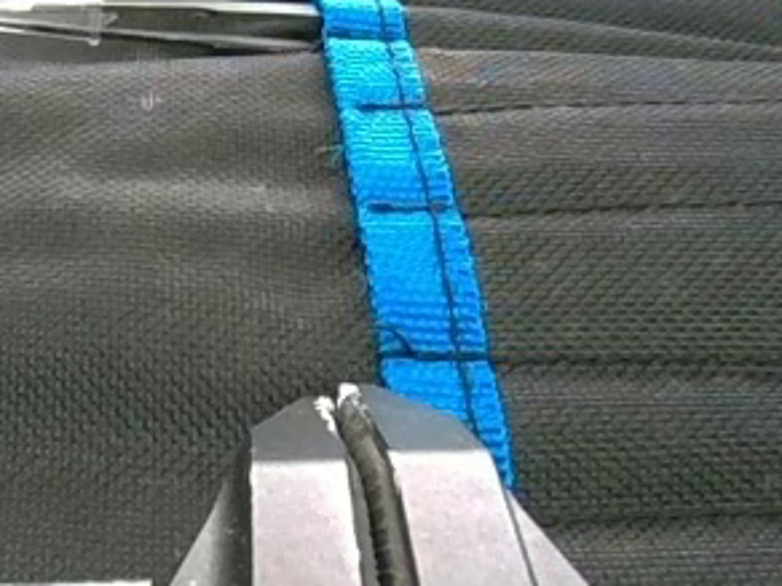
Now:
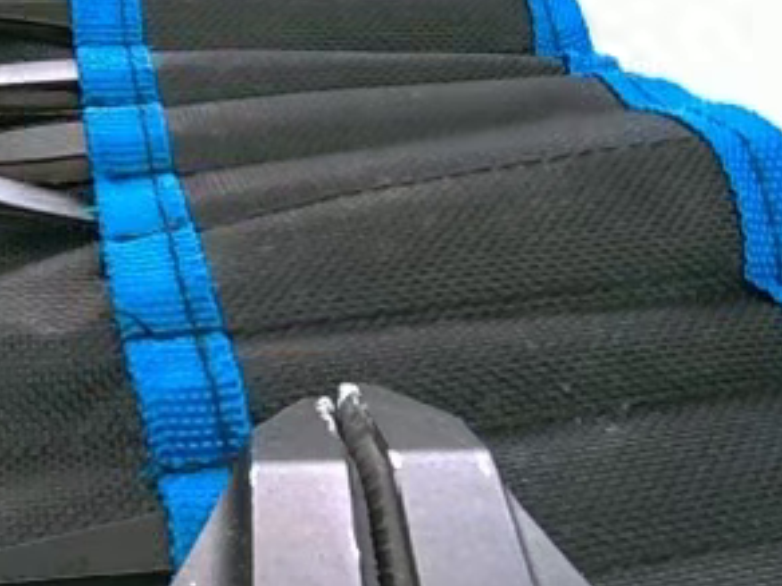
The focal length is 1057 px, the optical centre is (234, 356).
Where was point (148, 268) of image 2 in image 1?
[412, 268]
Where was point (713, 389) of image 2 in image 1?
out of view
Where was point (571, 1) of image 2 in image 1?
out of view
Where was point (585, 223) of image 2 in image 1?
out of view
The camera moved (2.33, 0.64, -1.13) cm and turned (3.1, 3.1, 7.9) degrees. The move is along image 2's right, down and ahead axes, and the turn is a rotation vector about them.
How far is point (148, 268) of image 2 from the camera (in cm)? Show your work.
Same point in image 1: (412, 268)
Lens distortion: small
Corrected for the turn = (412, 268) rotated by (-3.1, -3.1, -7.9) degrees = (344, 306)
Disparity in x = 344 - 148 = 196 px
Pixels from centre = 344 - 234 = 110 px
Depth = (focal length * move right - pixels from centre * move ahead) / disparity = (1057 * 2.33 - 110 * (-1.13)) / 196 = (2462.81 - (-124.3)) / 196 = 2587.11 / 196 = 13.2 cm
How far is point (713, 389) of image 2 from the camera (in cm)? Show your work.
Same point in image 1: out of view, so can't triangulate
Depth ≈ 13.1 cm
